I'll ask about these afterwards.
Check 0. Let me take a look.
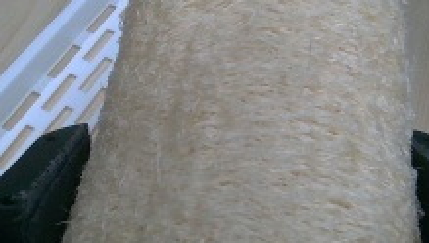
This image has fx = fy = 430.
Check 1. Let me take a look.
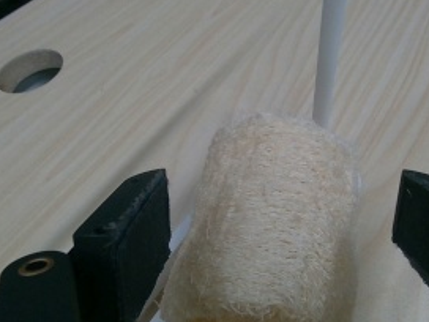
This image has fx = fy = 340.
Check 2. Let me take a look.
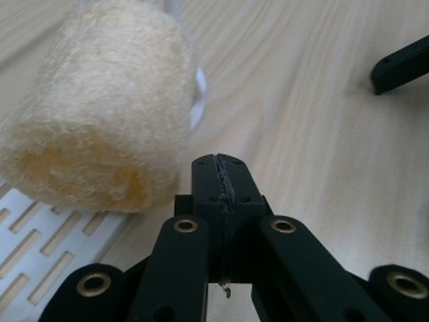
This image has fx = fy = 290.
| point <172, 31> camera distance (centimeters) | 11.6 |
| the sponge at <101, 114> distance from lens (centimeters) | 8.3 |
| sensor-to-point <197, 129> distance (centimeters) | 16.7 |
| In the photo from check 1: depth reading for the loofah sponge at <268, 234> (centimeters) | 10.1 |
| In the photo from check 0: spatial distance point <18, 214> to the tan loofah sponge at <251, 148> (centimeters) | 3.7 |
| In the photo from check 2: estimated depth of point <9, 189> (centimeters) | 12.6 |
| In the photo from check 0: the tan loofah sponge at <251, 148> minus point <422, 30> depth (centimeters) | -16.4 |
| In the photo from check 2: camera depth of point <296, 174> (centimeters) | 16.0 |
